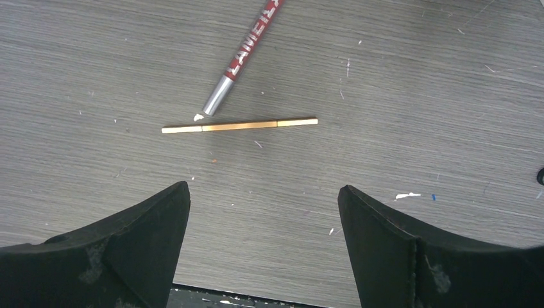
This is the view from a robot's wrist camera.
Relative to the end effector, the tan pencil at (293, 122) falls on the right.
The tan pencil at (293, 122) lies ahead of the gripper tips, along the gripper axis, by 0.118 metres.
